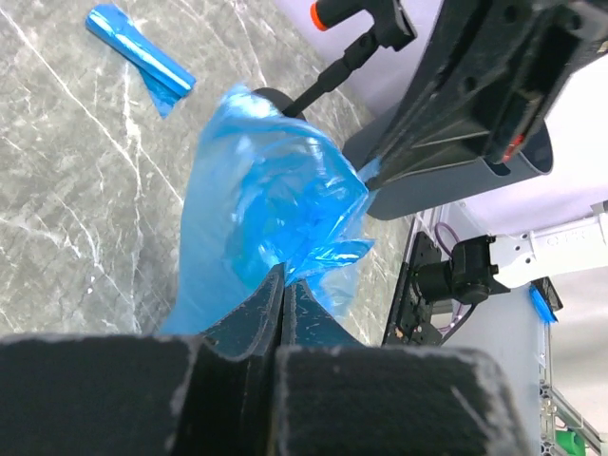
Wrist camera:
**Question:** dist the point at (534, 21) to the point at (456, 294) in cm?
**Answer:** Straight line: 45.6cm.

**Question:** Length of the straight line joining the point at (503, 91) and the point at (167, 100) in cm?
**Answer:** It comes to 36.2cm.

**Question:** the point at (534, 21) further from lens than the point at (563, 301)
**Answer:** Nope

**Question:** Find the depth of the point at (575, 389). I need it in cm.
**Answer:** It's roughly 149.1cm from the lens.

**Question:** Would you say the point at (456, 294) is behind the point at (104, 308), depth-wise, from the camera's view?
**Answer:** Yep

